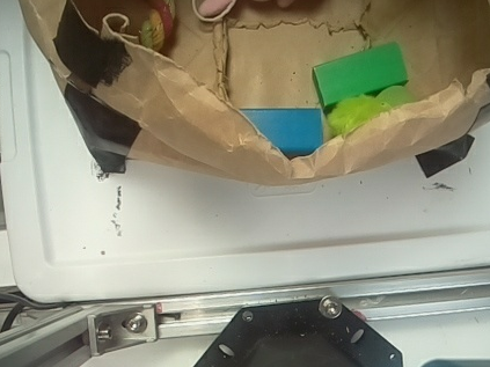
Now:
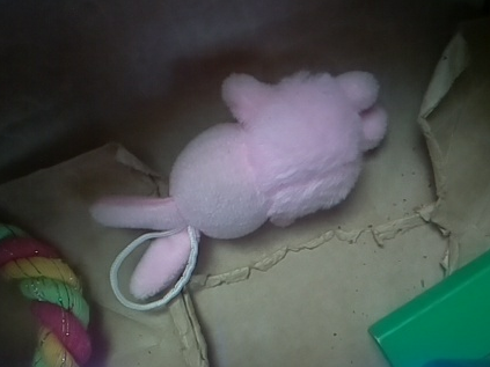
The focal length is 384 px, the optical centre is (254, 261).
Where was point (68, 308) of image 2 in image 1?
[168, 5]
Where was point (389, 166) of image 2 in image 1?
out of view
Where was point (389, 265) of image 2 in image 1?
[332, 44]
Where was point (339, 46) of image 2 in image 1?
out of view
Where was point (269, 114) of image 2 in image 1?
out of view
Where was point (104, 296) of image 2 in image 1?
[182, 16]
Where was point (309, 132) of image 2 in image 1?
out of view
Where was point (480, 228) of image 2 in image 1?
[385, 38]
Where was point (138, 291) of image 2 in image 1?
[202, 10]
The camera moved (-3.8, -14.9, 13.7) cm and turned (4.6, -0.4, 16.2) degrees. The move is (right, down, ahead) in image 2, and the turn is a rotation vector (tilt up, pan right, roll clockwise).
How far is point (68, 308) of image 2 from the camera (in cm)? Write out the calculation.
Match in image 1: (168, 5)
Lens distortion: too large to triangulate
Depth by eye ~ 13.1 cm
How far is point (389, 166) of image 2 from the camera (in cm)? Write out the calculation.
Match in image 1: out of view, so can't triangulate
Depth by eye ~ 15.1 cm
